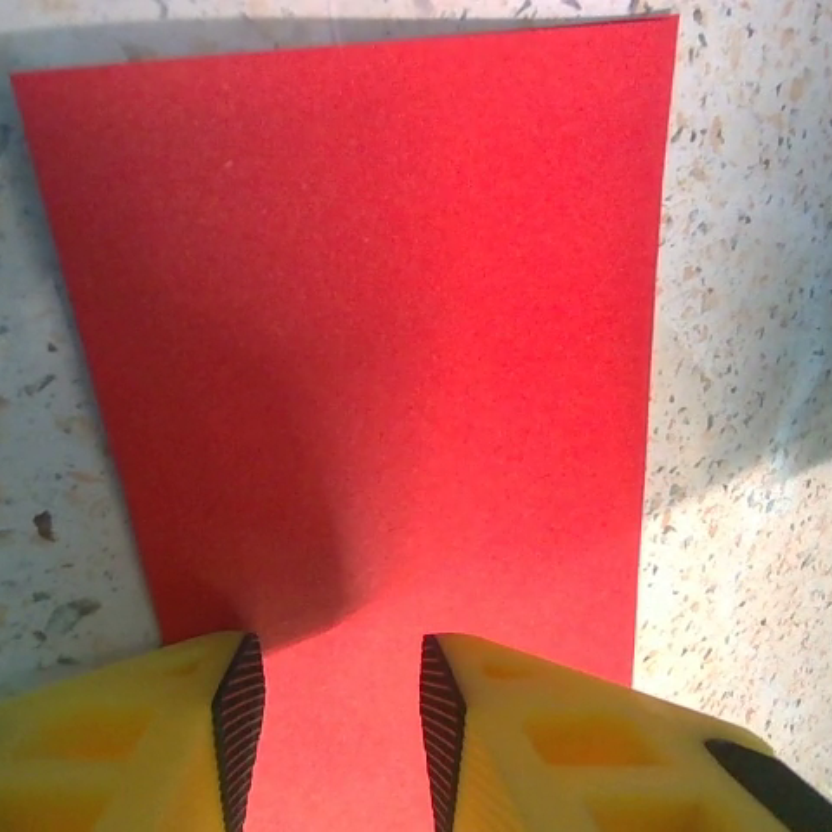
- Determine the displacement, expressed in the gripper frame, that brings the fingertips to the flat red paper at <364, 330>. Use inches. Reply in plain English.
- Estimate: 0.1 inches to the right, 1.7 inches up and 0.6 inches forward.
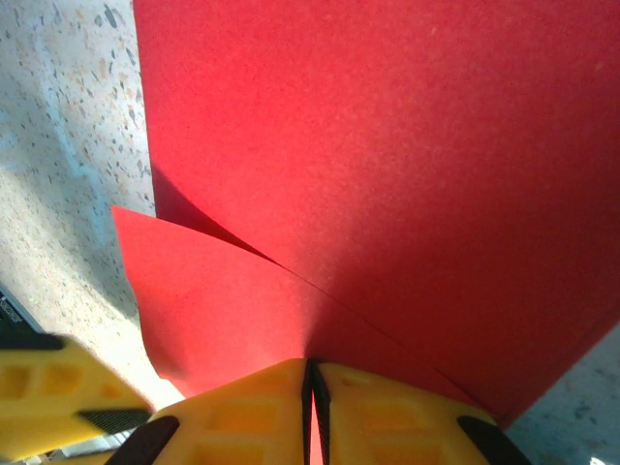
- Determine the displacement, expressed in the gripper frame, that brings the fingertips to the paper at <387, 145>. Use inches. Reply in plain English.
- Estimate: 0.4 inches to the right, 2.3 inches up and 0.4 inches back.
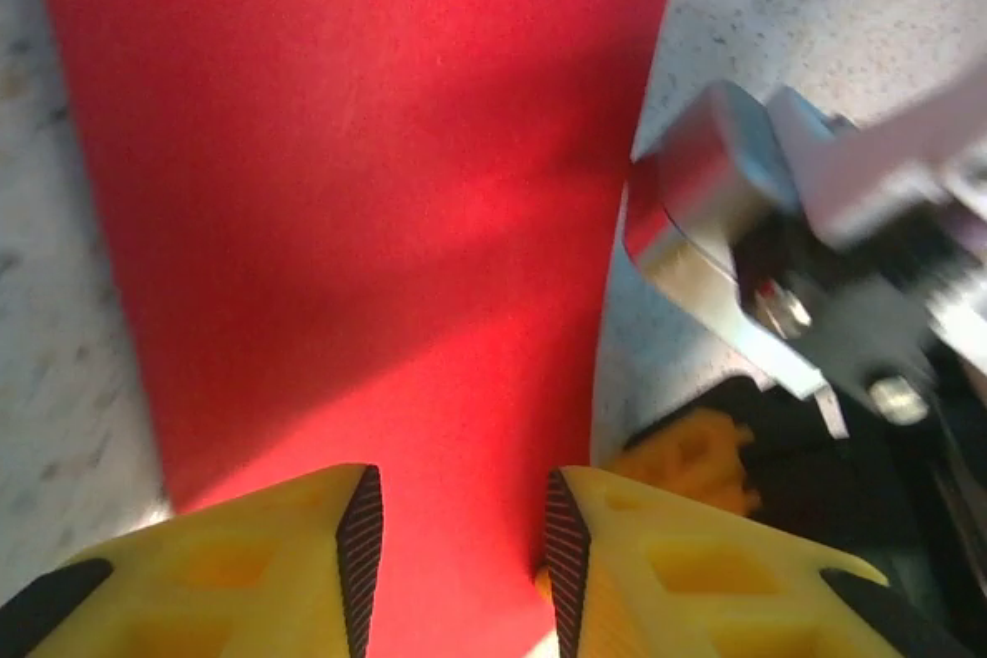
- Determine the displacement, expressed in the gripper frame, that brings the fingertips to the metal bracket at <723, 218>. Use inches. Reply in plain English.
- Estimate: 1.4 inches to the right, 1.5 inches up and 0.6 inches forward.
